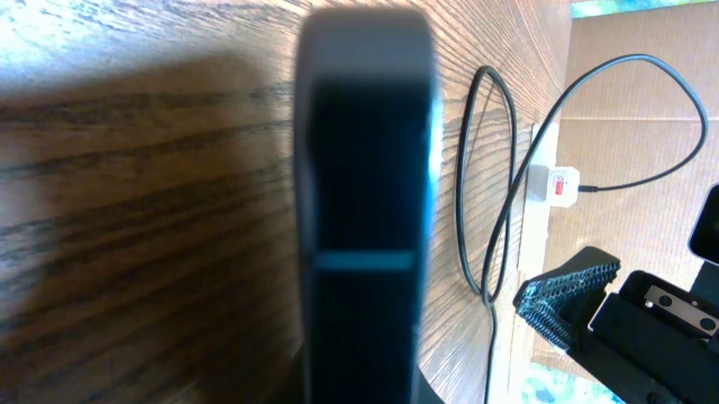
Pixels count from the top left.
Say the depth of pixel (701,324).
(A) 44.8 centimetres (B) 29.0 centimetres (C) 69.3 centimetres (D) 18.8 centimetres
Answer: D
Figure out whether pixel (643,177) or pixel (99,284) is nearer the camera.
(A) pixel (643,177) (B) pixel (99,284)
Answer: B
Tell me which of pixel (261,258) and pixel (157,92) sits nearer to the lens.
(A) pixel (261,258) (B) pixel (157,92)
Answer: B
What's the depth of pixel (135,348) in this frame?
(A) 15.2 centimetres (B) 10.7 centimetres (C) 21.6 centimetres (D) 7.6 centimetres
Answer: D
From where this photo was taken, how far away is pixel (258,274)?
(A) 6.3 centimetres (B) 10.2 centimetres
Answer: B
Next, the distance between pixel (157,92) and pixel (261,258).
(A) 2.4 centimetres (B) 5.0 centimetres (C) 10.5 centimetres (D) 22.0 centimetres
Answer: B
